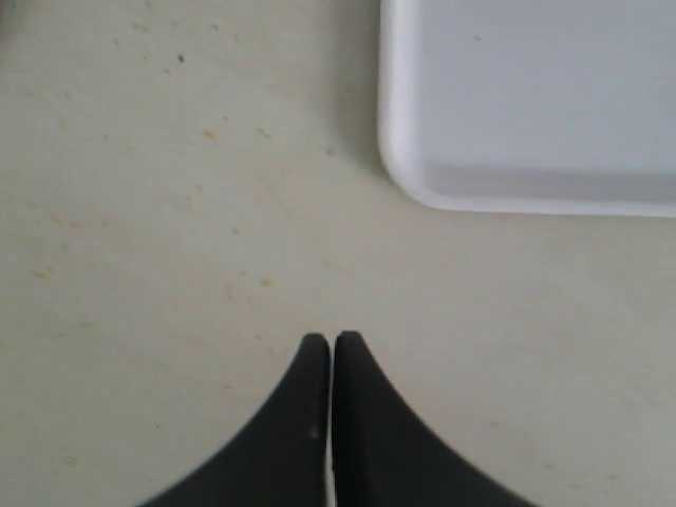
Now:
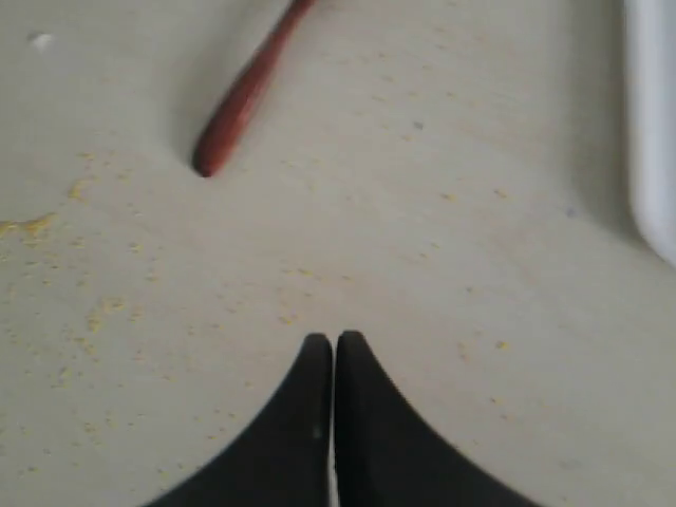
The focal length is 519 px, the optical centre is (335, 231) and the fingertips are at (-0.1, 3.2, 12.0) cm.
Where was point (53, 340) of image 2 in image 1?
out of view
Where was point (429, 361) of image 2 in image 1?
[197, 306]
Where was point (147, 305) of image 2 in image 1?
out of view
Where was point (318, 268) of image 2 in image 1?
[73, 214]
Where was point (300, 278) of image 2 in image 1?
[54, 227]
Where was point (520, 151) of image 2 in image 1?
[284, 90]
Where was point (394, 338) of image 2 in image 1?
[161, 285]
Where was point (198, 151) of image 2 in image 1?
out of view
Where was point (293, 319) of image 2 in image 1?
[49, 274]
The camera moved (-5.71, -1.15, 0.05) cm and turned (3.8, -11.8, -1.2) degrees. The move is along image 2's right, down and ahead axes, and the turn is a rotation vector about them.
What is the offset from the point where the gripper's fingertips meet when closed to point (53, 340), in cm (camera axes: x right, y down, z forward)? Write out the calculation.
Same point in image 1: out of view, so can't triangulate
Estimated depth ≈ 26.6 cm
Right of the camera ≈ -14.3 cm
Down from the camera ≈ 5.6 cm
From the fingertips = (right, down, depth) - fingertips = (-14.3, 5.6, 26.6) - (-0.1, 3.2, 12.0) = (-14.2, 2.4, 14.6) cm
If I closed now, would that point be between the fingertips? no
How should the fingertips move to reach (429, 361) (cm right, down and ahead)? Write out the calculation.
Same point in image 1: (197, 306)
Lens distortion: small
Corrected for the turn = (197, 306) rotated by (-3.8, 11.8, 1.2) degrees = (304, 337)
Parallax in x = 304 - 429 = -125 px
Pixels from centre = 304 - 335 = -31 px
Depth = (focal length × move right - pixels from centre × move ahead) / parallax = (519 × (-5.71) - (-31) × 0.05) / (-125) = (-2963.49 - (-1.55)) / (-125) = -2961.94 / (-125) = 23.7 cm
Right of the camera = (x - centre x) × depth / focal length = (429 - 335) × 23.7 / 519 = 4.3 cm
Down from the camera = (y - centre y) × depth / focal length = (361 - 231) × 23.7 / 519 = 5.9 cm
From the fingertips = (right, down, depth) - fingertips = (4.3, 5.9, 23.7) - (-0.1, 3.2, 12.0) = (4.4, 2.7, 11.7) cm
If I closed now, would that point be between the fingertips? no
